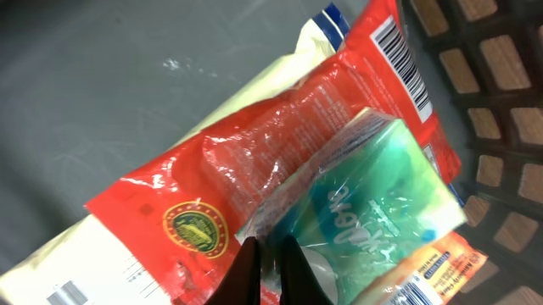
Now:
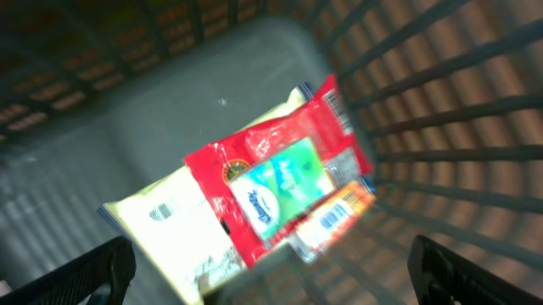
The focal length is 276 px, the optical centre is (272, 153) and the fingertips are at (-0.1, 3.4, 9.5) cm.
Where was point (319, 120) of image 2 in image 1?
[363, 95]
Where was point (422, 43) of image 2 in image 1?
out of view
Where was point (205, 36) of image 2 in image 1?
out of view
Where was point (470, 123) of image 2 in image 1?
out of view
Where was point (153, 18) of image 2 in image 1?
out of view
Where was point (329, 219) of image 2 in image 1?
out of view
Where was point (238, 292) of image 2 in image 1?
out of view
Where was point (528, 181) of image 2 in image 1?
out of view
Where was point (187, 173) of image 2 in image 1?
[100, 227]
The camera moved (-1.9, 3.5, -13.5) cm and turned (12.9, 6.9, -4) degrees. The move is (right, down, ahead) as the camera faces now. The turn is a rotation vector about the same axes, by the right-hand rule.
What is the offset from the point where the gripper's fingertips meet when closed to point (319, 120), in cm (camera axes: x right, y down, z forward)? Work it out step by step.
Match in image 1: (363, 95)
Lens distortion: small
Corrected for the turn = (363, 95) rotated by (-12.9, -6.9, 4) degrees = (327, 164)
Shift in y = 164 - 120 = 44 px
Pixels from centre = 164 - 153 = 11 px
Depth = (focal length * move down - pixels from centre * move ahead) / shift = (276 * 3.5 - 11 * (-13.5)) / 44 = (966 - (-148.5)) / 44 = 1114.5 / 44 = 25.3 cm
Right of the camera = (x - centre x) * depth / focal length = (319 - 272) * 25.3 / 276 = 4.3 cm
Down from the camera = (y - centre y) * depth / focal length = (120 - 153) * 25.3 / 276 = -3.0 cm
From the fingertips = (right, down, depth) - fingertips = (4.3, -3.0, 25.3) - (-0.1, 3.4, 9.5) = (4.4, -6.4, 15.8) cm
If I closed now, would that point be between the fingertips? no
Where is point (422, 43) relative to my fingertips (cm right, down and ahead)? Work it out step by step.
Match in image 1: out of view, so can't triangulate
Estimated depth: about 18.6 cm
Right of the camera = (x - centre x) * depth / focal length = (422 - 272) * 18.6 / 276 = 10.1 cm
Down from the camera = (y - centre y) * depth / focal length = (43 - 153) * 18.6 / 276 = -7.4 cm
From the fingertips = (right, down, depth) - fingertips = (10.1, -7.4, 18.6) - (-0.1, 3.4, 9.5) = (10.2, -10.8, 9.1) cm
If I closed now, would that point be between the fingertips? no
